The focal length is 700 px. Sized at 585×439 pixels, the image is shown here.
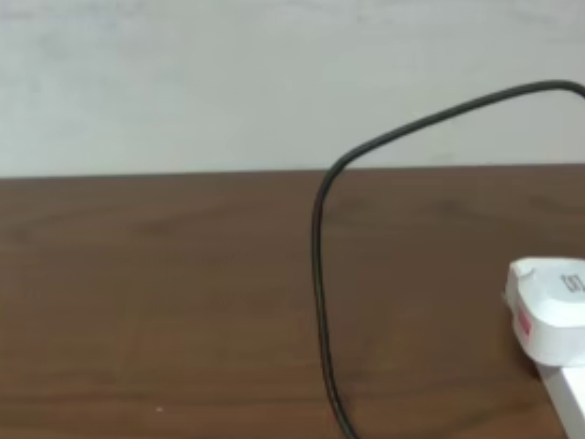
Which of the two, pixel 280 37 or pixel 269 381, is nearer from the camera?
pixel 269 381

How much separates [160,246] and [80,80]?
0.588ft

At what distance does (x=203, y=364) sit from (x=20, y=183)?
0.327 m

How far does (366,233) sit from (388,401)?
0.595 feet

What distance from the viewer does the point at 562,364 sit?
12.68 inches

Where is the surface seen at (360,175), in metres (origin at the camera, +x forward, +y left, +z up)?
(0.603, -0.059, 0.037)

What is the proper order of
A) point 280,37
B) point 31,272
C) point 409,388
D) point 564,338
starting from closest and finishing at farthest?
point 564,338 → point 409,388 → point 31,272 → point 280,37

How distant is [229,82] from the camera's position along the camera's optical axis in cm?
59.2

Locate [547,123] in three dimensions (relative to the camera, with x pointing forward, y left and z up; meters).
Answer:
(0.599, -0.219, 0.082)

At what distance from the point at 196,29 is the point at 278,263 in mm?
217

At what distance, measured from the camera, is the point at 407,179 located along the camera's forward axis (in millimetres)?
588

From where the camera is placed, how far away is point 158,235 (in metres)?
0.524

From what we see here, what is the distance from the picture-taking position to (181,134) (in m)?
0.613

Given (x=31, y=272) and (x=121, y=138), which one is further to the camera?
(x=121, y=138)

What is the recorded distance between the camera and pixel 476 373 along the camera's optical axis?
36.2 cm

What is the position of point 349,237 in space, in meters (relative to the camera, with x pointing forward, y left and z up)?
(0.504, -0.042, -0.014)

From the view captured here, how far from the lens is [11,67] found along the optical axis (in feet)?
1.945

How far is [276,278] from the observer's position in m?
0.460

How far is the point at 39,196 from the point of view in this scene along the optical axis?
60.0 cm

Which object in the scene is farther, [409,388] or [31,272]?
[31,272]

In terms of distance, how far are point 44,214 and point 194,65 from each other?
0.172 metres

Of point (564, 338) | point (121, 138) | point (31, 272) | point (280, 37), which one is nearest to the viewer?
point (564, 338)

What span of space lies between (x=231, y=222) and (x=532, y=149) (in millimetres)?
274
